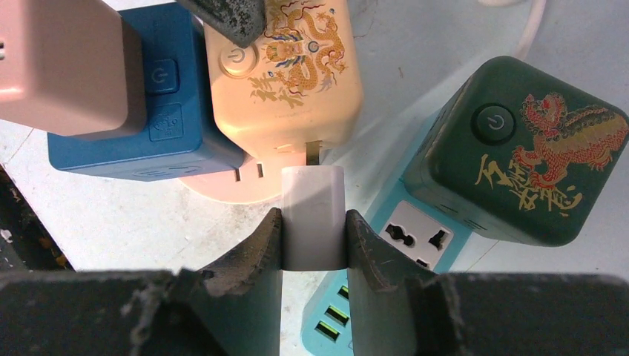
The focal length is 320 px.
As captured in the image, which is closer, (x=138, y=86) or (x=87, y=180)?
(x=138, y=86)

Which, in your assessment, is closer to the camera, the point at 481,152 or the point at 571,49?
the point at 481,152

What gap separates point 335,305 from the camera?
0.167 meters

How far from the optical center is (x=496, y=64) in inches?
4.59

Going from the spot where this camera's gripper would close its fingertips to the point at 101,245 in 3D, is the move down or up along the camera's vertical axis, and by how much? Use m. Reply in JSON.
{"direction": "down", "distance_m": 0.025}

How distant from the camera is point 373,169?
202 millimetres

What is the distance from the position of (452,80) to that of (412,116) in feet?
0.117

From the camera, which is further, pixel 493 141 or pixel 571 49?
pixel 571 49

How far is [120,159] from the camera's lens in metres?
0.115

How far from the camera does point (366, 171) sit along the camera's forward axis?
202 millimetres

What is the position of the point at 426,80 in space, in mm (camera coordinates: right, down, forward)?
(70, -63, 205)

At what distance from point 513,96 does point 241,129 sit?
0.099 m

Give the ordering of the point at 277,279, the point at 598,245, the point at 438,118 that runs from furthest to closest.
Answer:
the point at 598,245, the point at 438,118, the point at 277,279

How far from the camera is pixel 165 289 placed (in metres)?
0.038

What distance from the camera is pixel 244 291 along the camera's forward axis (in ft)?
0.211

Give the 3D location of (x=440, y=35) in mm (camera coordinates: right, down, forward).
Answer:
(81, -93, 207)

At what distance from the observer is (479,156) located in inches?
4.40

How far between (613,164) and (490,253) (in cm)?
10.2

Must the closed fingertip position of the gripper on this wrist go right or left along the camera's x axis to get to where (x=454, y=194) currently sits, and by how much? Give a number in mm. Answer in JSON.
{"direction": "right", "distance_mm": 50}

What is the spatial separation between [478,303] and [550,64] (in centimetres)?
23.4

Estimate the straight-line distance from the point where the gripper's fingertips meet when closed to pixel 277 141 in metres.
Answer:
0.042

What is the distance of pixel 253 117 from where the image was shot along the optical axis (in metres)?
0.116

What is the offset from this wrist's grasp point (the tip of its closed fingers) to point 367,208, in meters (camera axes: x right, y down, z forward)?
(0.032, 0.001, 0.050)

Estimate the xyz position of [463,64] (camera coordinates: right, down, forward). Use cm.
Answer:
(9.5, -7.4, 20.5)

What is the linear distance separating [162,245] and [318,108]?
5.80 inches

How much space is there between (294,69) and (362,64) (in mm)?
103

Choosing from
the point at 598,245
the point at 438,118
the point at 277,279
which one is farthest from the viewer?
the point at 598,245
